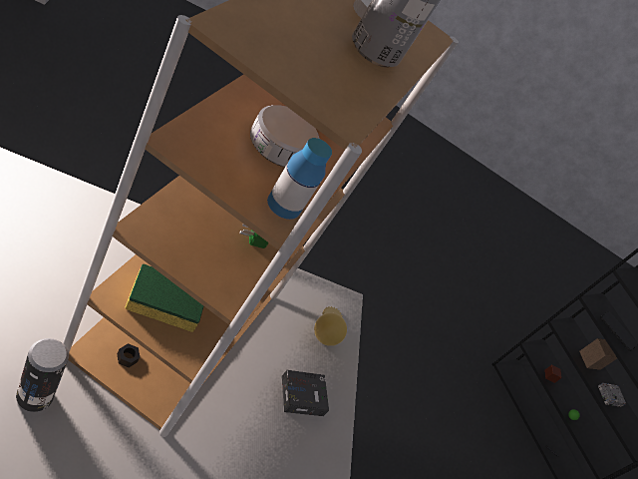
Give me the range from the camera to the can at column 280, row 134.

79.9 cm

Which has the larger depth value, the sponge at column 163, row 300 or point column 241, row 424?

point column 241, row 424

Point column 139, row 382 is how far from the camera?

108.2 cm

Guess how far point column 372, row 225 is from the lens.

292.3 cm

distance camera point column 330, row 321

128.3 cm

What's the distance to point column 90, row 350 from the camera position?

107.9 cm

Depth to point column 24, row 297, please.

109.6 cm

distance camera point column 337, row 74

69.5 cm

